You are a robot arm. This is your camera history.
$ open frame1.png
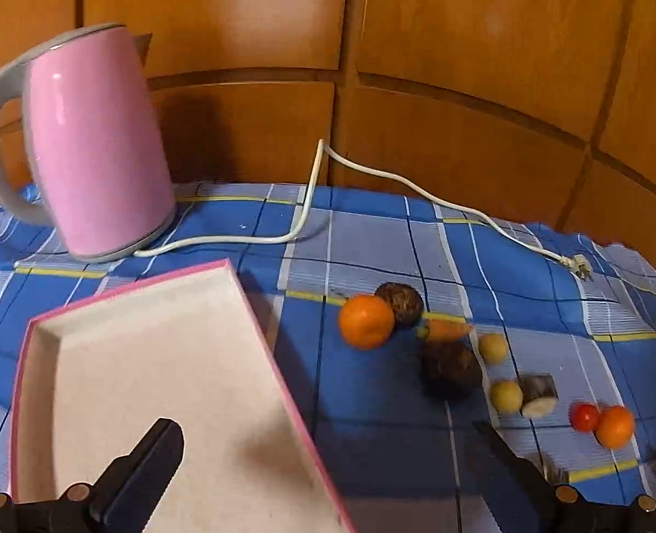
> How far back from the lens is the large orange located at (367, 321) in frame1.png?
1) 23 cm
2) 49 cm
1)
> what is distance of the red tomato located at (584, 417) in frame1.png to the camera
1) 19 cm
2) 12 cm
1)
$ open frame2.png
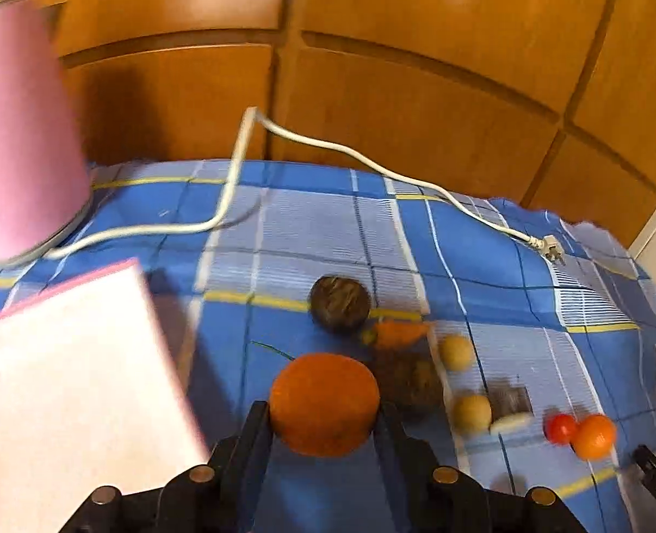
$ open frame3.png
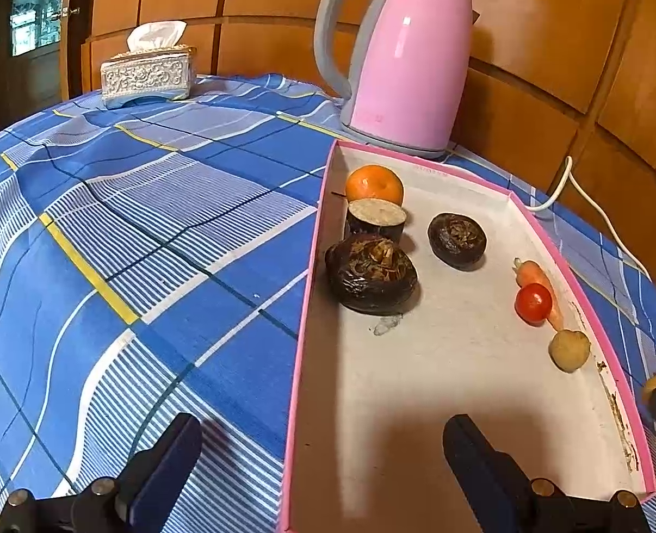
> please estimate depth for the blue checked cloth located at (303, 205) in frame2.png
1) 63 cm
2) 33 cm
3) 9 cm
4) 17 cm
2)
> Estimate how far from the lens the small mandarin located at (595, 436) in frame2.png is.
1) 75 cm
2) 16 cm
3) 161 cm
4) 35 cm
2)
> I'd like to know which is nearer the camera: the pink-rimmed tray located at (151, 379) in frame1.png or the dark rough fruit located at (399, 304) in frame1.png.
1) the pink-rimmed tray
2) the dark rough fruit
1)
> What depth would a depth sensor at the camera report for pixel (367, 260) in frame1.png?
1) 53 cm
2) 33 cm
2)
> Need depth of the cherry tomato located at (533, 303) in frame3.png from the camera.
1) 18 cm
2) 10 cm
1)
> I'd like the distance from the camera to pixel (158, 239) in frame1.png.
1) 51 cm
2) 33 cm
2)
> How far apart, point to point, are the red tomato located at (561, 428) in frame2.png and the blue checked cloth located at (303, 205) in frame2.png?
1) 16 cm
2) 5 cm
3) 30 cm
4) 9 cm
3)
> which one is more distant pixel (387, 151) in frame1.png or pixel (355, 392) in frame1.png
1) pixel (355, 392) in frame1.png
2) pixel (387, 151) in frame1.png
2)
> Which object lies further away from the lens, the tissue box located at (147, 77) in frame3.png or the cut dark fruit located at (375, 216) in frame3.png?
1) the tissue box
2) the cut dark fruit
1)
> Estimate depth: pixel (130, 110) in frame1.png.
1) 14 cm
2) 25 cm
2)
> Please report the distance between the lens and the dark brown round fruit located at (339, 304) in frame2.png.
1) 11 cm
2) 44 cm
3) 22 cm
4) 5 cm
3)
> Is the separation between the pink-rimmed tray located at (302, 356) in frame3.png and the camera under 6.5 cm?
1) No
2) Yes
1)
